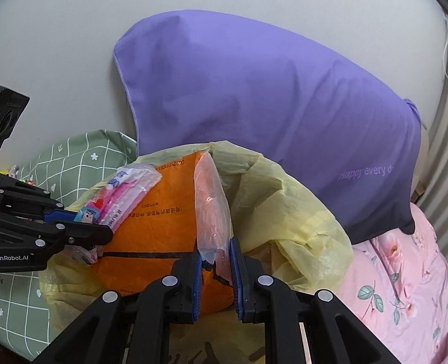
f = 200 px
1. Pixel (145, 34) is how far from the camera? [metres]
0.229 metres.
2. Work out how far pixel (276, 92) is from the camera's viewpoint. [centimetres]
25.9 centimetres.
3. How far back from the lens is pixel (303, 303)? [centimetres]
6.6 centimetres.
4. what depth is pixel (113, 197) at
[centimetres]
13.4 centimetres.
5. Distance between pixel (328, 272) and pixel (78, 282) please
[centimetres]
18.1 centimetres.
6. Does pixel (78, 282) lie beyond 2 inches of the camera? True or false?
True.
